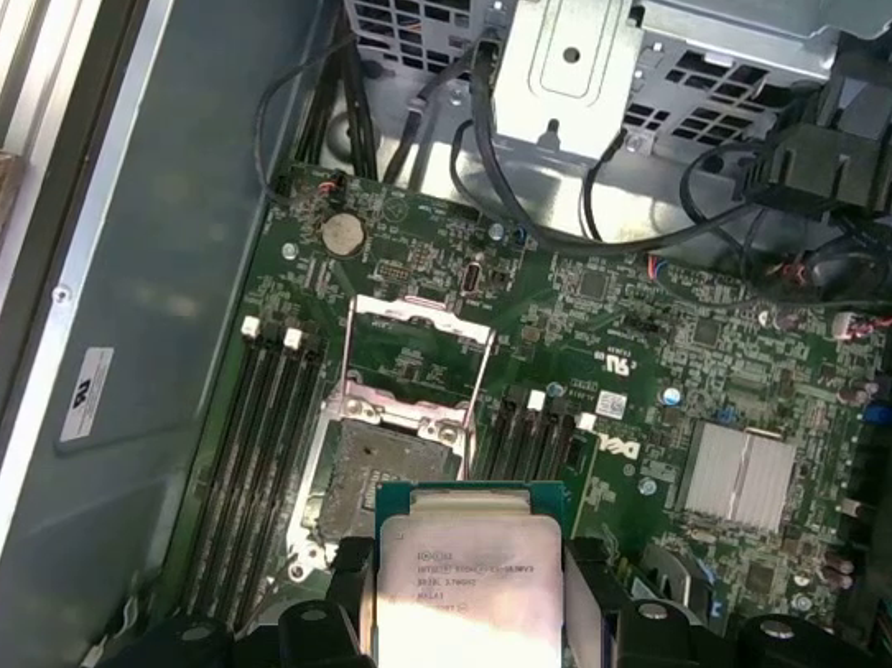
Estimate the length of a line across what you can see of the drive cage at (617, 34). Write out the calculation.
Physical size ≈ 20.9 cm
Endpoints: (357, 34), (881, 34)
Apparent size = 881 - 357 = 524 px
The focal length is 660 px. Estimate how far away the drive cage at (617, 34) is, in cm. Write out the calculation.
Distance from the camera = focal length * physical size / apparent size = 660 * 20.9 / 524 = 26.3 cm
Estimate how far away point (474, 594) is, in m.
0.15
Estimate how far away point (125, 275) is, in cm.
19.6
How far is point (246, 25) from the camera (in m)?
0.24
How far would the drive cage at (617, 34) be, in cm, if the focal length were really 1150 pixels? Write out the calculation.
Distance from the camera = focal length * physical size / apparent size = 1150 * 20.9 / 524 = 45.9 cm
